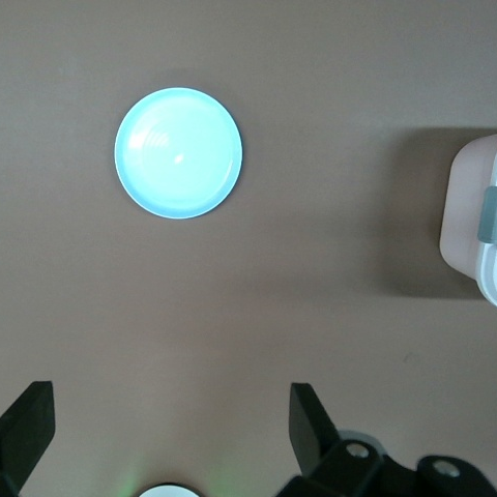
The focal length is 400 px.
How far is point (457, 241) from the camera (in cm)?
55.0
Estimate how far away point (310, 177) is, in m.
0.598
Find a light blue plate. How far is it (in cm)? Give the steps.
Position in the image: (178, 144)
Opposite edges: (178, 88), (178, 218)
Size in pixels = 218 - 88 = 130 px
Physical size: about 18.5 cm
Depth = focal length * physical size / size in pixels = 400 * 18.5 / 130 = 56.9 cm
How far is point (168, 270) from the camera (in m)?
0.634
